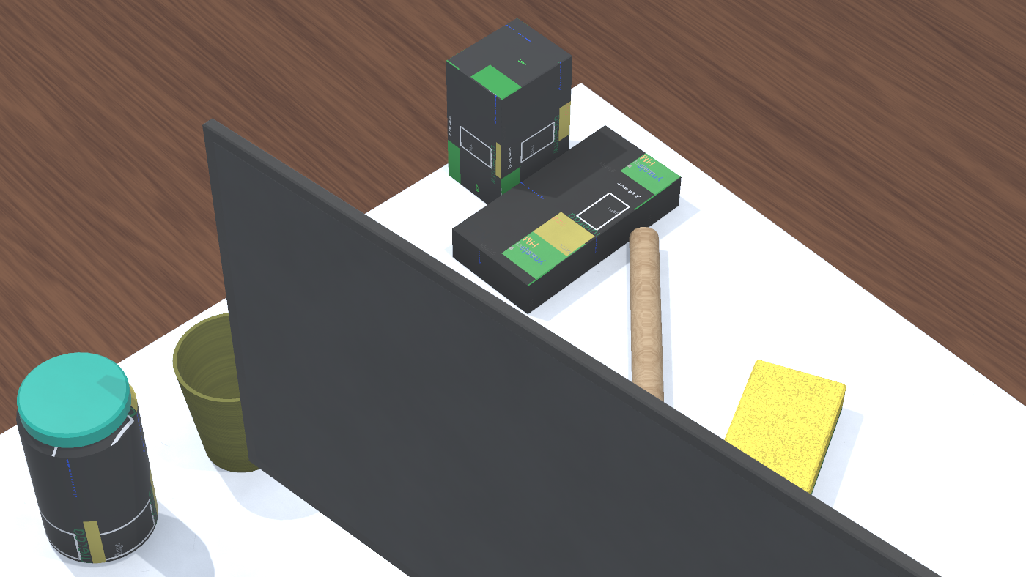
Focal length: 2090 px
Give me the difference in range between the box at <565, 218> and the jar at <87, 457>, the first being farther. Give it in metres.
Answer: 0.29 m
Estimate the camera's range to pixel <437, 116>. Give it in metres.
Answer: 2.97 m
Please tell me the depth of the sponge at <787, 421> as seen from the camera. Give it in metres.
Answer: 1.60 m
